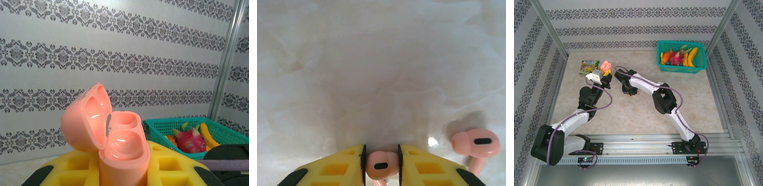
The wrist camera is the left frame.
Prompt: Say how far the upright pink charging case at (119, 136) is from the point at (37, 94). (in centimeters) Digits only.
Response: 46.1

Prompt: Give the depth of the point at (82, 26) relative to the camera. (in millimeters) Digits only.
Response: 467

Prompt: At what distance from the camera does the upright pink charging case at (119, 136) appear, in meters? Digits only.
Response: 0.077

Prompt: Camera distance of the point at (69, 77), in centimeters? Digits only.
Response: 48.8

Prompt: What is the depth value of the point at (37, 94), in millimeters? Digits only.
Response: 461

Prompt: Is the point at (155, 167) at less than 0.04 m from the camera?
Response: No.

